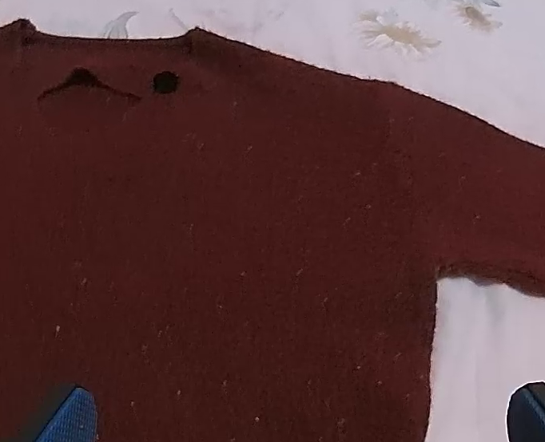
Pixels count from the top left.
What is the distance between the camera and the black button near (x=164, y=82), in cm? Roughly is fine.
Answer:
approximately 38 cm
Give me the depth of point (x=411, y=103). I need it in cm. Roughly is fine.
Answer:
approximately 39 cm
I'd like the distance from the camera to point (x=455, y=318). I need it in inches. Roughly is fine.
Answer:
approximately 12 in
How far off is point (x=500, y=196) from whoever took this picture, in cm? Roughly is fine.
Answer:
approximately 35 cm
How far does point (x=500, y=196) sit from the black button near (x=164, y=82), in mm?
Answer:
approximately 278 mm
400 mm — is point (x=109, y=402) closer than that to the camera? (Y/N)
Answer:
Y
